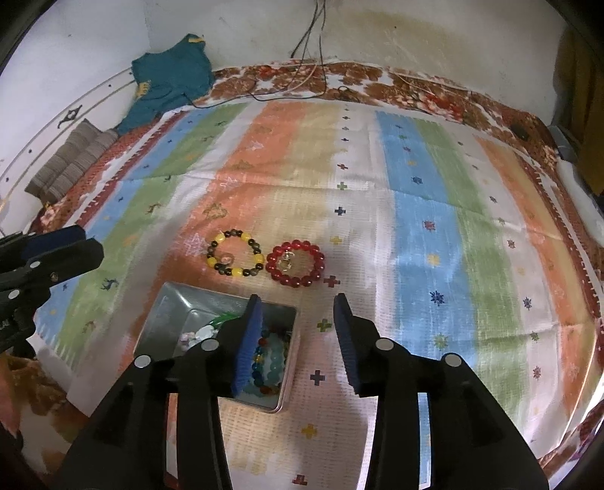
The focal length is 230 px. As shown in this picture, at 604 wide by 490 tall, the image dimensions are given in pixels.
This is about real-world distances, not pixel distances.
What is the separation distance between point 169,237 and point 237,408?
25.7cm

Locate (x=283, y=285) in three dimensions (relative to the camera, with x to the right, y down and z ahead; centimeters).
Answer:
(-2.1, 4.6, 27.3)

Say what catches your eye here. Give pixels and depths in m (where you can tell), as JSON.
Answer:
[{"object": "open metal tin", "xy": [166, 320], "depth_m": 0.204}, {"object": "red bead bracelet", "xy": [295, 263]}, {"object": "folded grey cloth", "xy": [68, 159]}]

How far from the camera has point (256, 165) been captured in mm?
412

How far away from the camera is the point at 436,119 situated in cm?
56.3

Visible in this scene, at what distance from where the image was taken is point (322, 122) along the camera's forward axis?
1.670 ft

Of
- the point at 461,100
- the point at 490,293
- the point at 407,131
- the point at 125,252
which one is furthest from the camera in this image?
the point at 461,100

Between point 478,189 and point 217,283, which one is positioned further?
point 478,189

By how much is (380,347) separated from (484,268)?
31.5 centimetres

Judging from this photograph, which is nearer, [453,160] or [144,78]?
[453,160]

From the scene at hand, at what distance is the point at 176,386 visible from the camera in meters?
0.060

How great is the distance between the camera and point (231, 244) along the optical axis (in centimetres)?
30.9

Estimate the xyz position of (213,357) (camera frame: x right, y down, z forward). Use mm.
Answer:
(-30, 39, 70)

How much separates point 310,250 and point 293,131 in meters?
0.328

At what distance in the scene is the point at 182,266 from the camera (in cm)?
28.4

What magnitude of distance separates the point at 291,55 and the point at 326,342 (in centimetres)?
107.3

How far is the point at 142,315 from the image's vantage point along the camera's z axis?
234 millimetres

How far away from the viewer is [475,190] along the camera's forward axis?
0.367 m
